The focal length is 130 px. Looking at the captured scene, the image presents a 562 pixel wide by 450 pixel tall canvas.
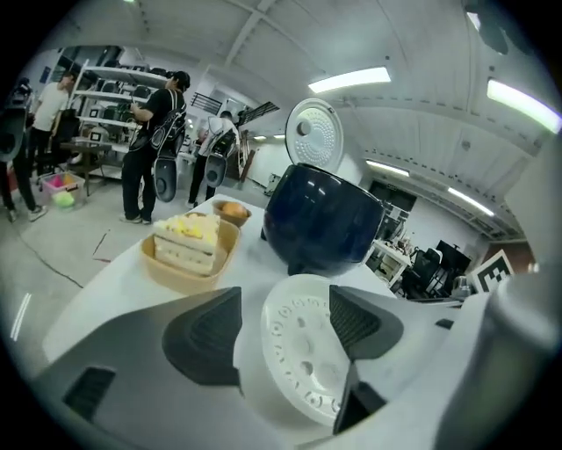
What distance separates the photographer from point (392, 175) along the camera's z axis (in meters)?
3.411

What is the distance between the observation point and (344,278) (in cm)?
34.5

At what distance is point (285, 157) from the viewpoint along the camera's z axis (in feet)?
15.473

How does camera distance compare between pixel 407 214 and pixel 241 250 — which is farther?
pixel 407 214

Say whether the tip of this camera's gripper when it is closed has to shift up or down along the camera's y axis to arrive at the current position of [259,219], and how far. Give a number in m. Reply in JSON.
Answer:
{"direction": "up", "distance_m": 0.068}

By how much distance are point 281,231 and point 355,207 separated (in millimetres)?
140

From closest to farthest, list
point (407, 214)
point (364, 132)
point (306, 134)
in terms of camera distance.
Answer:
point (306, 134) < point (364, 132) < point (407, 214)

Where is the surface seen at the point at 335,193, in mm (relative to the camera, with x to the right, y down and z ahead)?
(84, -49, 209)

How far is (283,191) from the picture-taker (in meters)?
0.269

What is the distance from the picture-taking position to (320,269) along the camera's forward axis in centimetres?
24.6

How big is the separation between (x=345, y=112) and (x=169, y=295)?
3441 mm

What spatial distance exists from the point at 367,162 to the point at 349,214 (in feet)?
12.520

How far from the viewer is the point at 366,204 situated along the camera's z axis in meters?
0.205

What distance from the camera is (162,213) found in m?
1.511

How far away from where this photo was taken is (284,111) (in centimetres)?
258.2

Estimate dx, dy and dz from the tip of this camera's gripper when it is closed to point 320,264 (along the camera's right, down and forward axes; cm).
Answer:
(6.1, 2.6, 12.9)

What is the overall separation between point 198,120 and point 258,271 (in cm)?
823.6

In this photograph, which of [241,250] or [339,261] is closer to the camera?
[339,261]

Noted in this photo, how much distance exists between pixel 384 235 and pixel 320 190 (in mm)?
2271

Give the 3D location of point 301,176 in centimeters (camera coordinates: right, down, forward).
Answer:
(3.2, -8.9, 24.0)

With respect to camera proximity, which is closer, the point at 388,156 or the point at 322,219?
the point at 322,219

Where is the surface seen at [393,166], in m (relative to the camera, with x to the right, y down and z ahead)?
(2.588, -1.342, 2.455)

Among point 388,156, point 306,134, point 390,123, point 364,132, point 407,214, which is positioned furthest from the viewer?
point 407,214

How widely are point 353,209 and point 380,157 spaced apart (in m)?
4.178

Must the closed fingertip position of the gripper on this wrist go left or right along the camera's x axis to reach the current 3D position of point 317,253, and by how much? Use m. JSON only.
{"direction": "right", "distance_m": 0.051}

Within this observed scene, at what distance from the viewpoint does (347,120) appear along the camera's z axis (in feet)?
7.765

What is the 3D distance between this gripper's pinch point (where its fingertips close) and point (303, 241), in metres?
0.126
